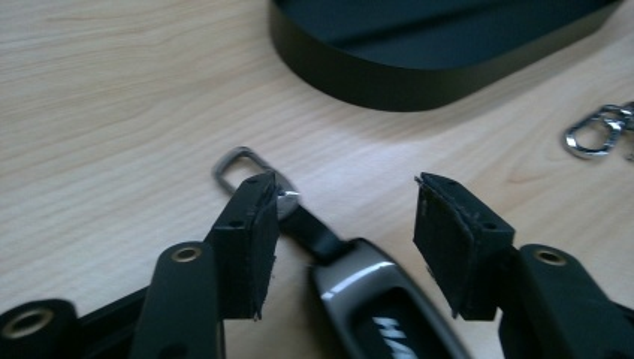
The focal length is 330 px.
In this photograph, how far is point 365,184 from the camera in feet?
0.519

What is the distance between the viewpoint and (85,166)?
14.9cm

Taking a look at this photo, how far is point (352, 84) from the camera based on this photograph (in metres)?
0.174

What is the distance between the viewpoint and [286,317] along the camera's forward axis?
124mm

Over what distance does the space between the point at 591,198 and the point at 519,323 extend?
14.5cm

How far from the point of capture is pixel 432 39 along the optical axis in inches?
8.63

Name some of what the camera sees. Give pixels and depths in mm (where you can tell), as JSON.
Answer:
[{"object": "fob", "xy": [374, 307], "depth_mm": 110}, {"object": "keyring clasp", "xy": [594, 135]}]

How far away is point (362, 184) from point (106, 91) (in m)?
0.144

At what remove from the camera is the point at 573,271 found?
0.204 feet

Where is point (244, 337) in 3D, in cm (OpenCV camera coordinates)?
(-2.7, 5.8, 12.0)

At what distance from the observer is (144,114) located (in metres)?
0.167

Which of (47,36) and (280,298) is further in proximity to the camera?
(47,36)

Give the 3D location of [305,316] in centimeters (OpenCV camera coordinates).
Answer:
(-0.4, 5.3, 12.5)

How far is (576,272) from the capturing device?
62 millimetres

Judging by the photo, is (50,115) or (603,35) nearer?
(50,115)

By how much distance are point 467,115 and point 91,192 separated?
198 mm

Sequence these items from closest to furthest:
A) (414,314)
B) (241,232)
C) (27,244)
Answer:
1. (241,232)
2. (414,314)
3. (27,244)

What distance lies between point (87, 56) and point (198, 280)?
0.188 metres
